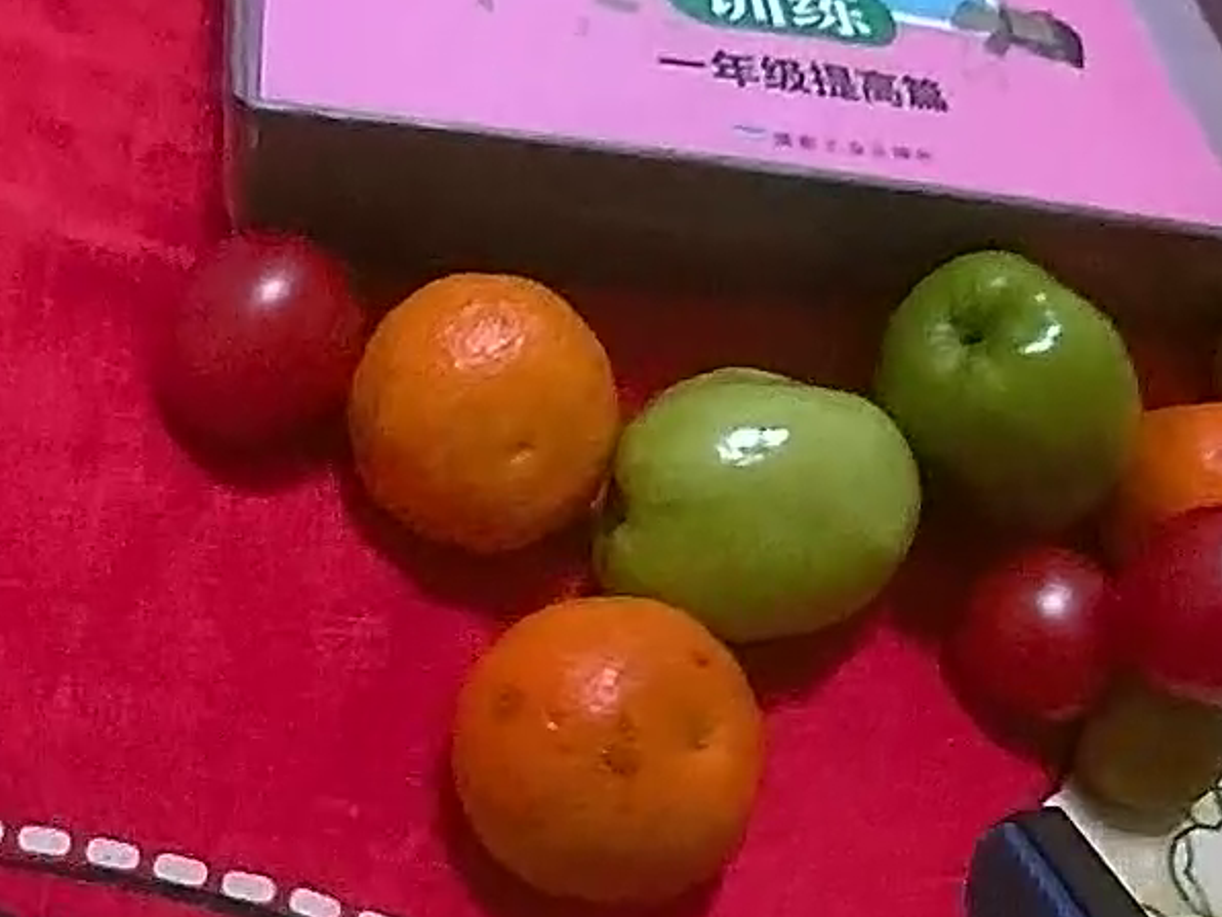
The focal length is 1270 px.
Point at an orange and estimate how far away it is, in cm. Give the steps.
Position in the image: (609, 747)
Opposite edges: (447, 753), (765, 753)
Span in pixels = 765 - 447 = 318 px
Actual span ≈ 4.0 cm
Distance from the camera = focal length * actual span / span in pixels = 1270 * 4.0 / 318 = 16.0 cm
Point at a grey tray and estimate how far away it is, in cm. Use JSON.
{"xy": [790, 228], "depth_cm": 18.9}
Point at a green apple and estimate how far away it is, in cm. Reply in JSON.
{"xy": [759, 501], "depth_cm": 16.6}
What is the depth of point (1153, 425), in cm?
19.3
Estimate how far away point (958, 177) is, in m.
0.226
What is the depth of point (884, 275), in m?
0.201
